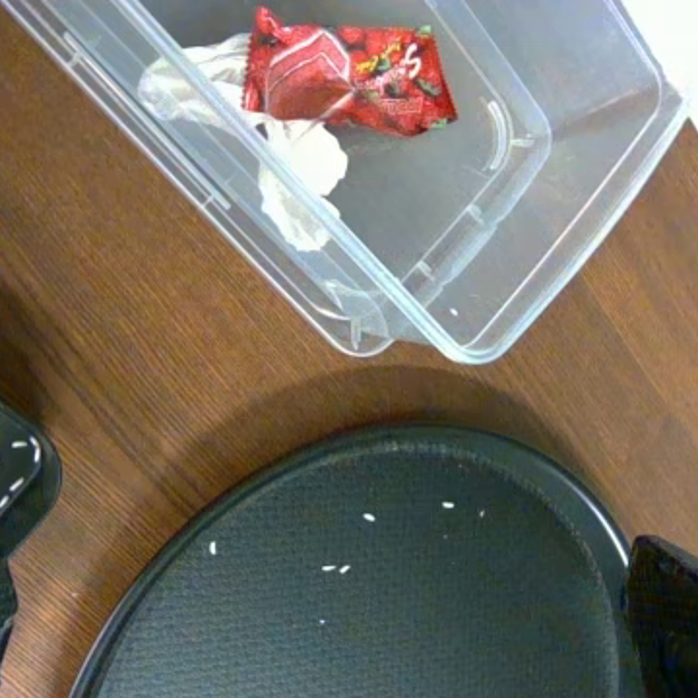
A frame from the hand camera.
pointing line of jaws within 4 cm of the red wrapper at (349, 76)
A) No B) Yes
A)
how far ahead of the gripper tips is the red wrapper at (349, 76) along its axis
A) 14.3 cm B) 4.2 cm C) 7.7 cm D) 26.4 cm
D)
